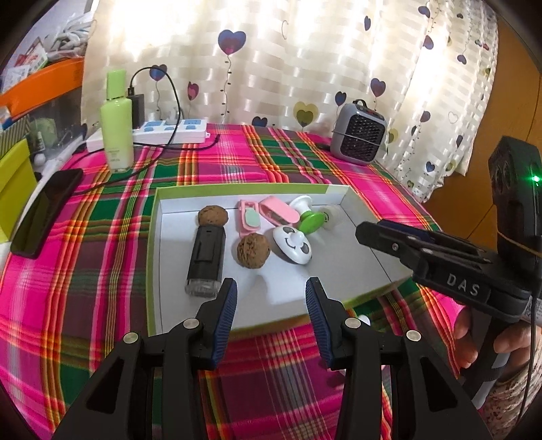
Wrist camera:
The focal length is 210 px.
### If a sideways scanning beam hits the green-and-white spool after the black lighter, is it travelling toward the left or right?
Right

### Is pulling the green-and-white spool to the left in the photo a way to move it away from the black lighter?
No

